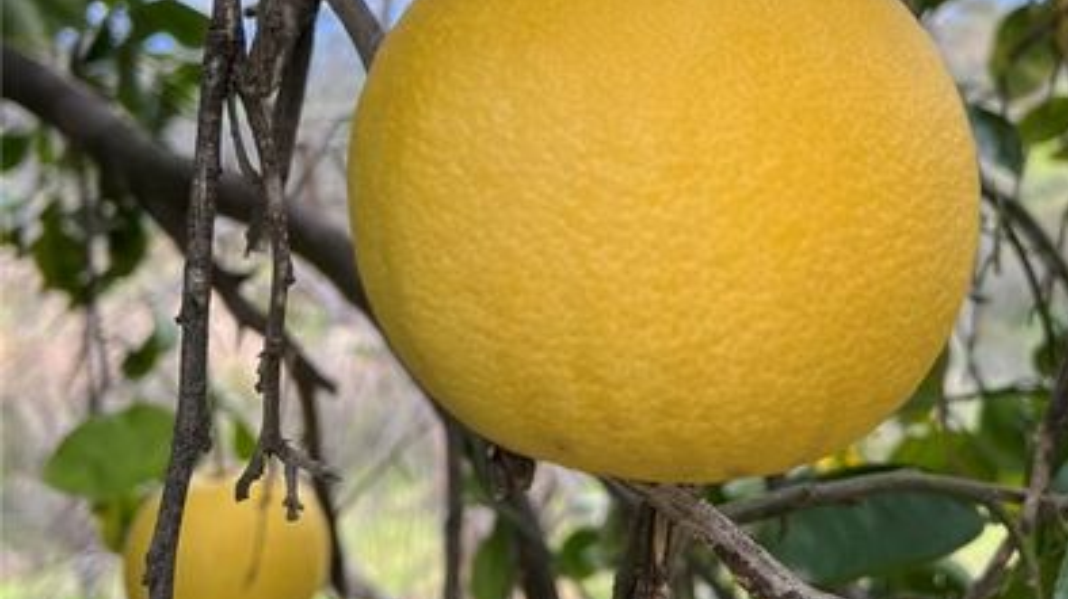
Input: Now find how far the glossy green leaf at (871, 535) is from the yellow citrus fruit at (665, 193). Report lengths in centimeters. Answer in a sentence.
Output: The actual distance between the yellow citrus fruit at (665, 193) and the glossy green leaf at (871, 535) is close to 42.4 cm.
